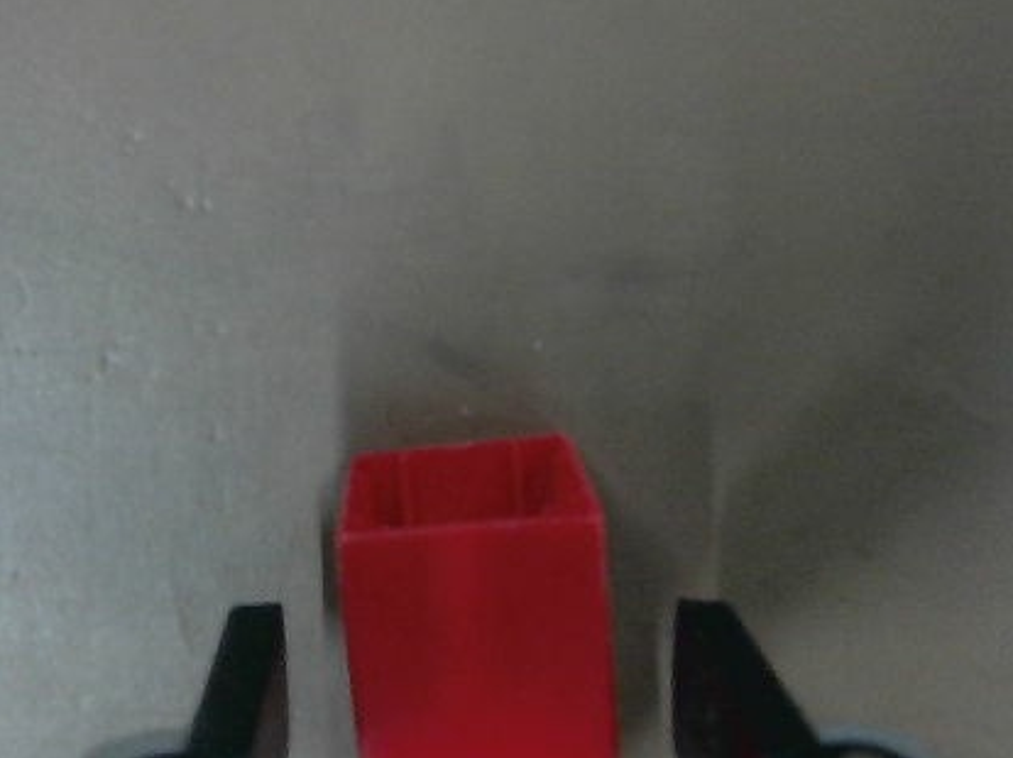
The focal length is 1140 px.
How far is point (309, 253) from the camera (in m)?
0.158
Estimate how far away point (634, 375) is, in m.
0.160
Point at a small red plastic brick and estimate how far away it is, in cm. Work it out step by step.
Pixel: (473, 546)
Edges: (349, 653), (610, 634)
Size in pixels = sqrt((610 - 349)^2 + (653 - 634)^2) = 262 px
Actual size ≈ 3.1 cm
Depth = focal length * actual size / size in pixels = 1140 * 3.1 / 262 = 13.5 cm
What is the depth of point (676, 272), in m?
0.158
